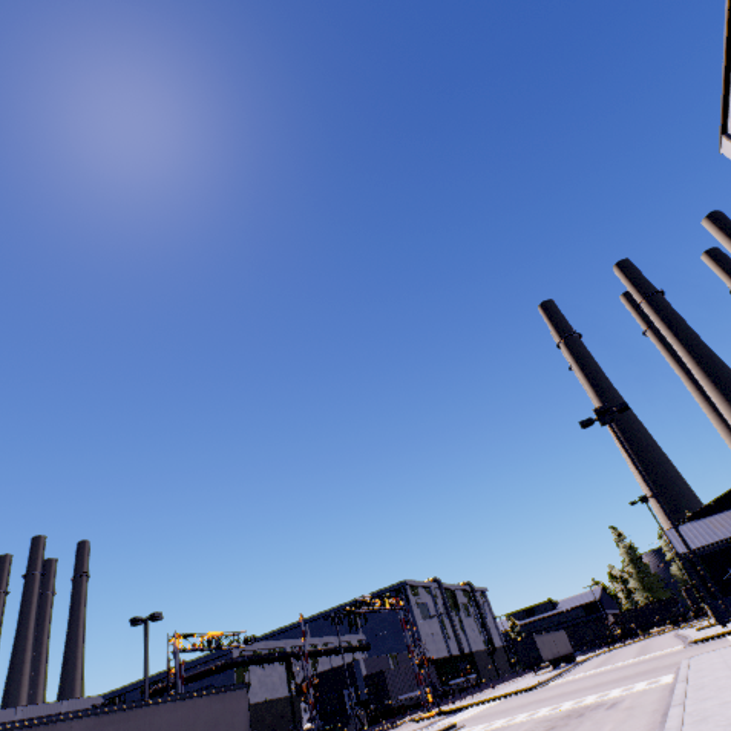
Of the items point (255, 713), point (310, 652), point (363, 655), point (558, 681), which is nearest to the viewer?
point (558, 681)

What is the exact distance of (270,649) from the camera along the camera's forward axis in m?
65.1

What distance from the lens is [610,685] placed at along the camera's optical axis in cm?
2613

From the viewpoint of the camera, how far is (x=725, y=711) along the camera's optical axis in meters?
10.5

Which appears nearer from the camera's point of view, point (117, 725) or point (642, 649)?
point (117, 725)

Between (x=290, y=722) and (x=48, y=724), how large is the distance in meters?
57.8

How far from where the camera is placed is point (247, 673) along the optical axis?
6045 cm

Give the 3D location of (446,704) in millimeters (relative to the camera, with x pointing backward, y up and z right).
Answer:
(-51626, -32083, 7371)

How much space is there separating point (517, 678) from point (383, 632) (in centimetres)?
2068

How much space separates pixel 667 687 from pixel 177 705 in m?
17.4

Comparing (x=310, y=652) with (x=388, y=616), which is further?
(x=388, y=616)

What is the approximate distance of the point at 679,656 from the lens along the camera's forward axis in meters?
31.3

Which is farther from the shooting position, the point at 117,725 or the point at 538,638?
the point at 538,638

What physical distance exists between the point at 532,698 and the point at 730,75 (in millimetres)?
34424

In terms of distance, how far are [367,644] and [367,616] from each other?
390 centimetres

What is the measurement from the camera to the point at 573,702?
23.5 meters

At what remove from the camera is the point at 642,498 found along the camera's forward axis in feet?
146

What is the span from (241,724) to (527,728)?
10744 mm

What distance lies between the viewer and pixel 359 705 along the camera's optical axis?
197 feet

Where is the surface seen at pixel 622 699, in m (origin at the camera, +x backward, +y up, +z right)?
(-19.58, -11.74, 9.05)

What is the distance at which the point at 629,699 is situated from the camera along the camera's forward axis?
19086mm

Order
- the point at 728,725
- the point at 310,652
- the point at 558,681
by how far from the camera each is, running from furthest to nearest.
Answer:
the point at 310,652, the point at 558,681, the point at 728,725

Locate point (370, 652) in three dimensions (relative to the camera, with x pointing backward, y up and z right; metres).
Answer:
(-82.52, -44.19, 0.01)
